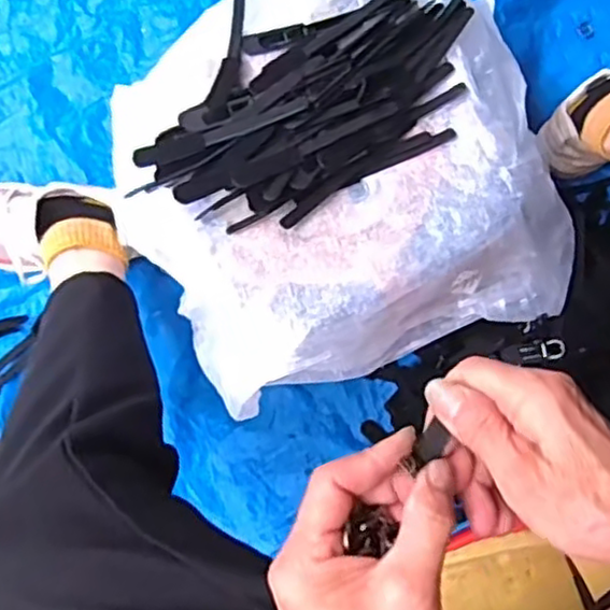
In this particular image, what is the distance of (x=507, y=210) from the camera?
0.561 metres

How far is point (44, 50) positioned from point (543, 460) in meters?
0.882

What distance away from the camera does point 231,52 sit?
614 mm

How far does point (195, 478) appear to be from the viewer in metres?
0.825

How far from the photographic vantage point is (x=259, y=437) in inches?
32.46

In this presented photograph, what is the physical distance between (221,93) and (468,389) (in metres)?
0.384

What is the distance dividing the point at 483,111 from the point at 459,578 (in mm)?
358

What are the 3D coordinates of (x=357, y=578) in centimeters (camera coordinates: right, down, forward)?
(2.4, 10.9, 30.4)

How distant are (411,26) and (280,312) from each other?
0.269m

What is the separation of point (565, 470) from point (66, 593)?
0.347 meters

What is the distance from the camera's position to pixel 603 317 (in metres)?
0.655

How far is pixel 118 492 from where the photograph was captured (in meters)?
0.530

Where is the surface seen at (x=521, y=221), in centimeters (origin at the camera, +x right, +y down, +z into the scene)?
(17.8, -6.9, 56.6)

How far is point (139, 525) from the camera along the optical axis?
51.8cm

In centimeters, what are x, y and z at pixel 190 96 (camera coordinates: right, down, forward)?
(-9.5, -18.2, 63.0)

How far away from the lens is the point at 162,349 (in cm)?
84.3

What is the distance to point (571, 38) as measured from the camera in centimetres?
84.1

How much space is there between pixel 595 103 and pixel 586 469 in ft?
1.806
